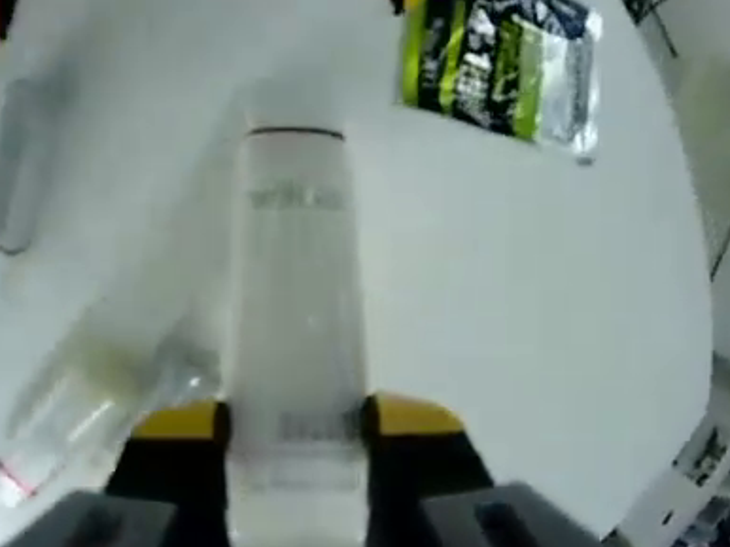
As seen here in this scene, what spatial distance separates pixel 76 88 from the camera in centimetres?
13.9

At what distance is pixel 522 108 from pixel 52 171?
26.8 cm

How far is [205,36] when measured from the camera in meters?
0.152

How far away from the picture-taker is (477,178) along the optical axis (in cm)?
21.9

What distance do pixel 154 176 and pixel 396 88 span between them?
0.429 feet

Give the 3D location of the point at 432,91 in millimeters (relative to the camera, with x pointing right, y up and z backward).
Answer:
(39, 95, -195)

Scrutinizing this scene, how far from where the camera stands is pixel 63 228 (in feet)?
0.516

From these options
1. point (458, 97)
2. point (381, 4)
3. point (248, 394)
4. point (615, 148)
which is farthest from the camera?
point (615, 148)

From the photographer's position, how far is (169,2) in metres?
0.141

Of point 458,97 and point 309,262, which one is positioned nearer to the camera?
point 309,262

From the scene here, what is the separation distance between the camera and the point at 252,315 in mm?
121

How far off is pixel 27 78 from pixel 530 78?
289 millimetres

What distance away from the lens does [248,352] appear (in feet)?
0.383

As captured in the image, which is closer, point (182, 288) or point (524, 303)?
point (182, 288)

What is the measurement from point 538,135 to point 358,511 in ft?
0.738

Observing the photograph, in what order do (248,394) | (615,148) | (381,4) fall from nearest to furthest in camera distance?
(248,394)
(381,4)
(615,148)

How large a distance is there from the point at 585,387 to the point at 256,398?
1.071 feet

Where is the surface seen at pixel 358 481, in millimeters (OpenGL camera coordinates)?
(0, -63, -108)

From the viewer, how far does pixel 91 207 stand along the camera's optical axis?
159 millimetres

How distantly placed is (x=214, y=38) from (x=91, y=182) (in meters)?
0.094

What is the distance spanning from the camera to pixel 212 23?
0.151m

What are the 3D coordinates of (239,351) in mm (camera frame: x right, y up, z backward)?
(-38, -25, -117)
